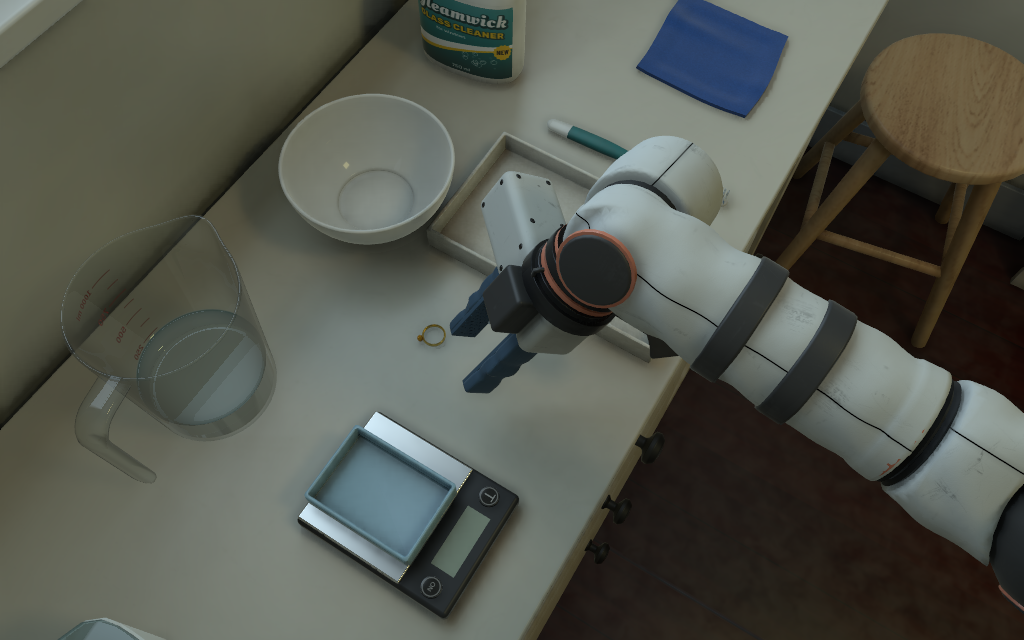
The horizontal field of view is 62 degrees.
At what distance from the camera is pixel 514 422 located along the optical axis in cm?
68.6

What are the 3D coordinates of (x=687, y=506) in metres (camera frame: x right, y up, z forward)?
(0.305, -0.324, 1.467)

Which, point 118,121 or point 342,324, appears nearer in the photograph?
point 118,121

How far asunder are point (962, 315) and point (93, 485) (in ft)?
5.135

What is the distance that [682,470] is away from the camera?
149.7 centimetres

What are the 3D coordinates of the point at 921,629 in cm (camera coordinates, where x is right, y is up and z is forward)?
(66.8, -50.5, 137.8)

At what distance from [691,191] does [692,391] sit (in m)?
1.149

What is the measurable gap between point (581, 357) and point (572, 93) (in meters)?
0.292

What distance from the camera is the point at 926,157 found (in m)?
1.259

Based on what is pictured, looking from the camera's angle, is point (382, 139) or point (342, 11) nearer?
point (382, 139)

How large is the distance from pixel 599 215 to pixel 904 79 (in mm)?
1114

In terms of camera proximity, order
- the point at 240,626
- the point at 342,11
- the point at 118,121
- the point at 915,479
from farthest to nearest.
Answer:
the point at 342,11, the point at 118,121, the point at 240,626, the point at 915,479

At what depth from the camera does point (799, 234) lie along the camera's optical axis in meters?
1.525

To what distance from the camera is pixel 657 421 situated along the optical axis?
134.1 centimetres

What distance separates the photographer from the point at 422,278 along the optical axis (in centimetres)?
74.8

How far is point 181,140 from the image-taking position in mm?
724

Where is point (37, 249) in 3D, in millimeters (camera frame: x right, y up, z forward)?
(-361, 54, 642)

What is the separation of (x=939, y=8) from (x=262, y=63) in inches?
47.92

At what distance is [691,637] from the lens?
1368 millimetres

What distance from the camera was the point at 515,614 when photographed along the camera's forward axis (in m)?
0.617

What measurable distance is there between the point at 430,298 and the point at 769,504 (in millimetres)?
960

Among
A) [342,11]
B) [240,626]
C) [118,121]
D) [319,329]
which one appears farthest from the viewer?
[342,11]

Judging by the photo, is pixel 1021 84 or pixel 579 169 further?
pixel 1021 84
